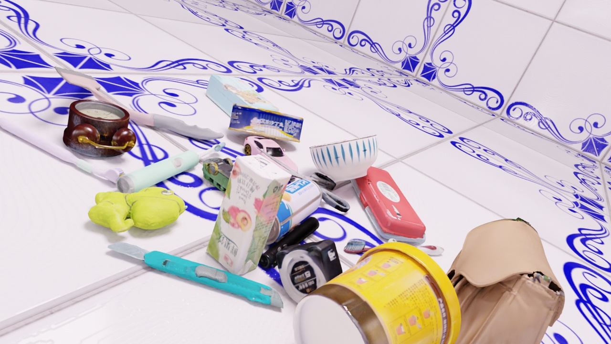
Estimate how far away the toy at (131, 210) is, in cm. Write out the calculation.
Edge pixels: (88, 215), (186, 205)
Physical span across the line of sight ≈ 11.1 cm
Span in pixels = √((186 − 88)² + (215 − 205)²) = 99 px
Focal length ≈ 440 px
Depth = focal length × physical span / span in pixels = 440 × 11.1 / 99 = 49.3 cm
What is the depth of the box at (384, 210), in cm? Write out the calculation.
Edge pixels: (369, 167), (421, 244)
Physical span across the line of sight ≈ 15.7 cm
Span in pixels = √((421 − 369)² + (244 − 167)²) = 93 px
Depth = focal length × physical span / span in pixels = 440 × 15.7 / 93 = 74.3 cm
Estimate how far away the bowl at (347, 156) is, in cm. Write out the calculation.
Edge pixels: (313, 163), (377, 151)
Physical span across the line of sight ≈ 11.2 cm
Span in pixels = √((377 − 313)² + (163 − 151)²) = 65 px
Depth = focal length × physical span / span in pixels = 440 × 11.2 / 65 = 75.8 cm
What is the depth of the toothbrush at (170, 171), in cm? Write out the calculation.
Edge pixels: (116, 187), (224, 146)
Physical span across the line of sight ≈ 16.5 cm
Span in pixels = √((224 − 116)² + (187 − 146)²) = 116 px
Depth = focal length × physical span / span in pixels = 440 × 16.5 / 116 = 62.6 cm
